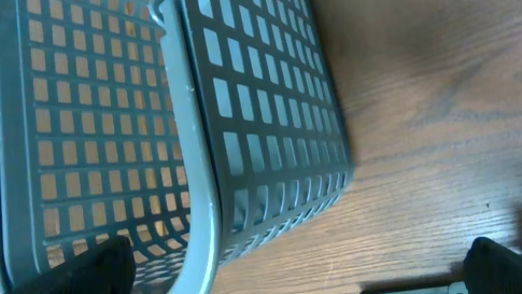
How much left-right adjustment before the fingers are lined up with the basket located at (219, 120)? Answer: left: 1.6 inches
camera to the basket located at (219, 120) distance pls Answer: roughly 7.3 inches
